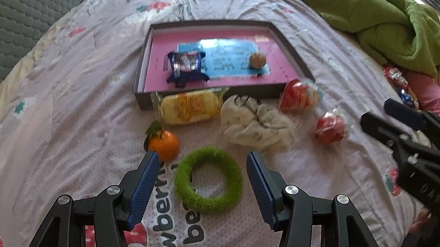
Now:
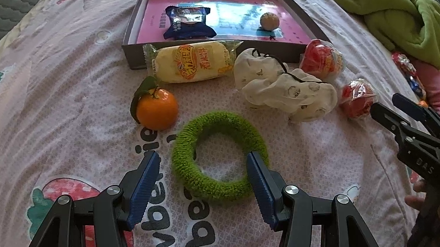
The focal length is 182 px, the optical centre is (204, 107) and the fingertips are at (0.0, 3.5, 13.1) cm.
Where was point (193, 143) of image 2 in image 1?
[189, 170]
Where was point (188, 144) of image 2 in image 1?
[185, 171]
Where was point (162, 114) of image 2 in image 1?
[166, 149]
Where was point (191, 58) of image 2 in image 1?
[188, 106]
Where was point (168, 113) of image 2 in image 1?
[171, 148]
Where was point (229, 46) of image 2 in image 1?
[217, 94]
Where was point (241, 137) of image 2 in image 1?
[223, 166]
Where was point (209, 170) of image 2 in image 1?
[201, 189]
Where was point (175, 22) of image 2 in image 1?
[175, 69]
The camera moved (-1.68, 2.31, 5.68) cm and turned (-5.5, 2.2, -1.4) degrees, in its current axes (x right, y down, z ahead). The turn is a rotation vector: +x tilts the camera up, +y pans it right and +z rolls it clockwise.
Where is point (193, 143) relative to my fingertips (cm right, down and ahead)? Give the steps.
Same point in image 1: (189, 170)
Lens distortion: small
Without the rotation = (189, 170) rotated by (5.5, -2.2, 1.4) degrees = (181, 151)
Shift in x = 181 − 193 = -12 px
Pixels from centre = 181 − 204 = -23 px
Depth = (focal length × move right − pixels from centre × move ahead) ÷ shift = (182 × (-1.68) − (-23) × 5.68) ÷ (-12) = (-305.76 − (-130.64)) ÷ (-12) = -175.12 ÷ (-12) = 14.6 cm
Right of the camera = (x − centre x) × depth ÷ focal length = (193 − 204) × 14.6 ÷ 182 = -0.9 cm
Down from the camera = (y − centre y) × depth ÷ focal length = (143 − 107) × 14.6 ÷ 182 = 2.9 cm
Offset = (right, down, depth) − fingertips = (-0.9, 2.9, 14.6) − (0.0, 3.5, 13.1) = (-0.9, -0.6, 1.5) cm
Between the fingers? no
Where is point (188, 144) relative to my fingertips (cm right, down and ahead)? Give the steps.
Same point in image 1: (185, 171)
Lens distortion: small
Without the rotation = (185, 171) rotated by (5.5, -2.2, 1.4) degrees = (177, 152)
Shift in x = 177 − 188 = -11 px
Pixels from centre = 177 − 204 = -27 px
Depth = (focal length × move right − pixels from centre × move ahead) ÷ shift = (182 × (-1.68) − (-27) × 5.68) ÷ (-11) = (-305.76 − (-153.36)) ÷ (-11) = -152.4 ÷ (-11) = 13.9 cm
Right of the camera = (x − centre x) × depth ÷ focal length = (188 − 204) × 13.9 ÷ 182 = -1.2 cm
Down from the camera = (y − centre y) × depth ÷ focal length = (144 − 107) × 13.9 ÷ 182 = 2.8 cm
Offset = (right, down, depth) − fingertips = (-1.2, 2.8, 13.9) − (0.0, 3.5, 13.1) = (-1.2, -0.7, 0.8) cm
Between the fingers? maybe
